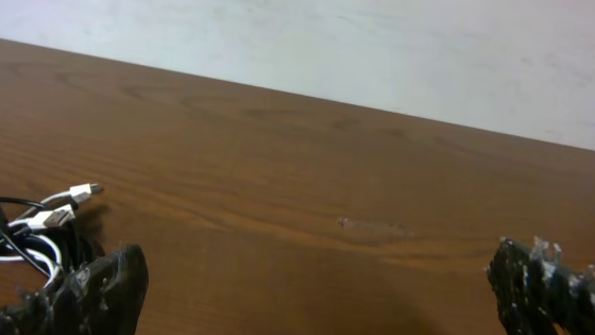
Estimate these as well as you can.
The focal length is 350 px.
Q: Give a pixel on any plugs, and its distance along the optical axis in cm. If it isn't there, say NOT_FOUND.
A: 80,190, 32.2 cm
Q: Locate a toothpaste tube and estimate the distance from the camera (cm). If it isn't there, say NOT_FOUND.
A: NOT_FOUND
